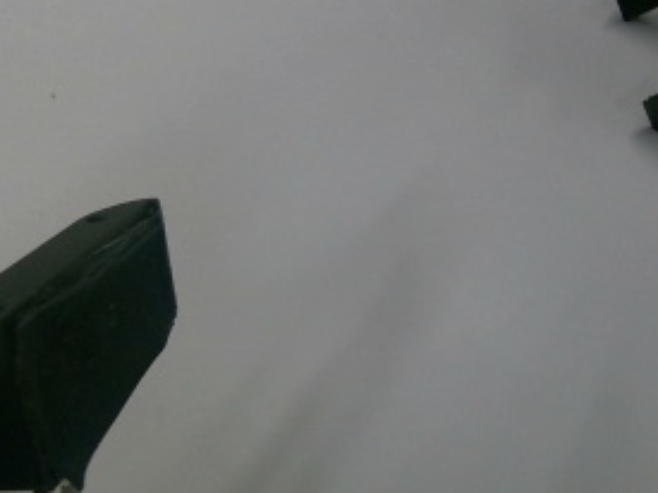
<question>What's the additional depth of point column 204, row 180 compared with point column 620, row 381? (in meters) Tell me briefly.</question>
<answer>Just about 0.035 m.</answer>
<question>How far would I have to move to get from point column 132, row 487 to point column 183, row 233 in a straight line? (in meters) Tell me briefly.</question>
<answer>~0.088 m</answer>
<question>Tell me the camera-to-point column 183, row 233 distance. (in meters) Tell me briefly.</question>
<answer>About 0.207 m.</answer>
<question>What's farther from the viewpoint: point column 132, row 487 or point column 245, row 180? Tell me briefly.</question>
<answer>Point column 245, row 180 is further away.</answer>
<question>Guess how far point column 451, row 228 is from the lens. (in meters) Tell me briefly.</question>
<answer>Around 0.209 m.</answer>
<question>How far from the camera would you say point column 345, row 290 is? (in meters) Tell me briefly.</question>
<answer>It's 0.197 m away.</answer>
